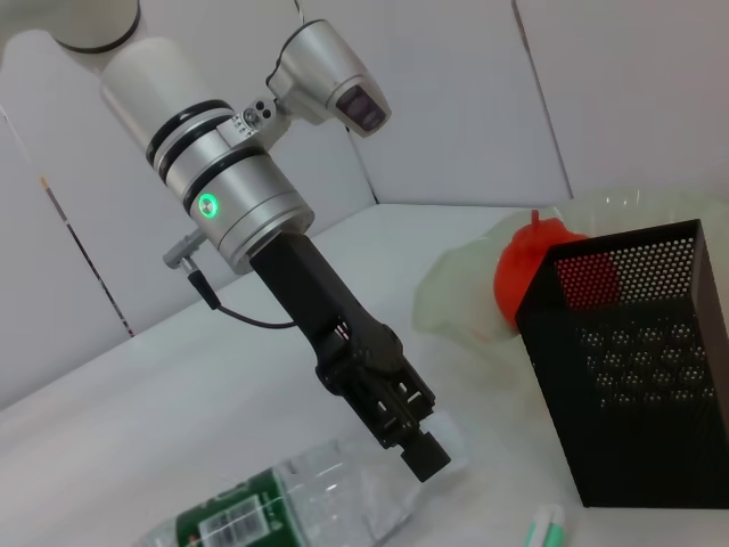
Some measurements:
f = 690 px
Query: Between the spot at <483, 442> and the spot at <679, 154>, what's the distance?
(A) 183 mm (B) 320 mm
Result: B
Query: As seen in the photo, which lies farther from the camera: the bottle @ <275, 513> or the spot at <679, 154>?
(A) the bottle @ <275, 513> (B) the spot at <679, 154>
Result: B
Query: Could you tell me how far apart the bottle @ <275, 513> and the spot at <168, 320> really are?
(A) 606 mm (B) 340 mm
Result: A
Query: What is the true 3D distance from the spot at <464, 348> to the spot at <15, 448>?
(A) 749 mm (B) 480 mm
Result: B
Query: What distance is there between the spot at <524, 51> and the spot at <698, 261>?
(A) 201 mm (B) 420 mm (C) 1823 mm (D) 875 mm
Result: B
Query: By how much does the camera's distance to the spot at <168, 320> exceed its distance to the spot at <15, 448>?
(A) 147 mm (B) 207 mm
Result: B
